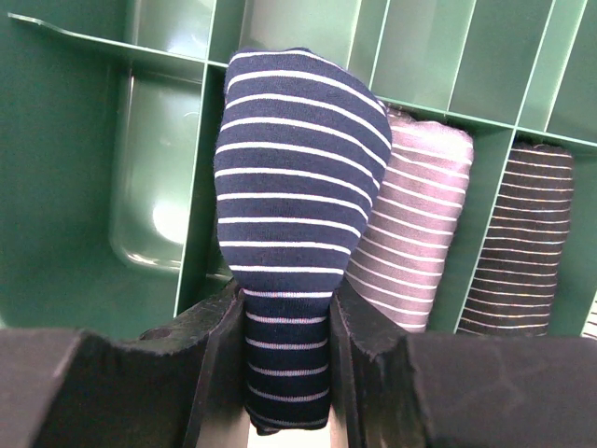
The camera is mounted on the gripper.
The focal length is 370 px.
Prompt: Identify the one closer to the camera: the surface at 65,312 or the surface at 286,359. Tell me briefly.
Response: The surface at 286,359 is nearer.

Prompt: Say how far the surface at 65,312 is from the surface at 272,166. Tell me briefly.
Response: They're about 0.140 m apart.

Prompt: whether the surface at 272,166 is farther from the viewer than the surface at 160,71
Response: no

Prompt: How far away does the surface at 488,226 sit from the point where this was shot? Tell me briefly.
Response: It's roughly 0.150 m from the lens.

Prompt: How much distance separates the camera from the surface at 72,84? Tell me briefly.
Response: About 0.161 m from the camera.

